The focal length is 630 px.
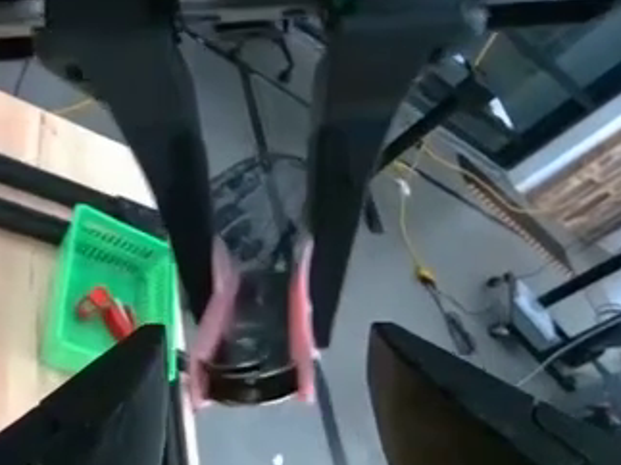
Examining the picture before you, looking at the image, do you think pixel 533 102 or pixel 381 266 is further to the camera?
pixel 533 102

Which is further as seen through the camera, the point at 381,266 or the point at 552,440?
the point at 381,266

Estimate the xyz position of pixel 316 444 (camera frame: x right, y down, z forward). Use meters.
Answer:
(0.011, 0.683, 2.018)

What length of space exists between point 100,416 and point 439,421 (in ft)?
0.139

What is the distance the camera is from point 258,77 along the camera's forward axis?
3333mm

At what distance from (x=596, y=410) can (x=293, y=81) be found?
2.236 meters

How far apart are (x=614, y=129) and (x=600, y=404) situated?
2.674 metres

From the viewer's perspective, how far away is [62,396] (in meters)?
0.073

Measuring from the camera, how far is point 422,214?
12.511ft

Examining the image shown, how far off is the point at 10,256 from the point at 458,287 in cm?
320.0

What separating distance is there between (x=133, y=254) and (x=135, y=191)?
12.9 cm

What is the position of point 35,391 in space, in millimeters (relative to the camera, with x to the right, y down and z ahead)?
(-222, 129, 476)

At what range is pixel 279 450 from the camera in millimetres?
1886

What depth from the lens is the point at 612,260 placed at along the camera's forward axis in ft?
11.785

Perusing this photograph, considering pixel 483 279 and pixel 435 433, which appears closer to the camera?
pixel 435 433

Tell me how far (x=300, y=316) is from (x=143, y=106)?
55 millimetres

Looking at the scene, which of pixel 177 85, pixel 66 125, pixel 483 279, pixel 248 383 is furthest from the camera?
pixel 483 279

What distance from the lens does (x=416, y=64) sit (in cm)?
13.0

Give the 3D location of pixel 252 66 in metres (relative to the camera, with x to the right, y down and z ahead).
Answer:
(-0.323, -0.898, 3.377)

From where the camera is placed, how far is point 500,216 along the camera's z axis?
484.4 cm

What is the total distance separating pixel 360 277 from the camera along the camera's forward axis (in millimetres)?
2879

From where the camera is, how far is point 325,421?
6.989ft

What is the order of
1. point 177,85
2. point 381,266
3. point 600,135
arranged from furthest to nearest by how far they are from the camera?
1. point 600,135
2. point 381,266
3. point 177,85
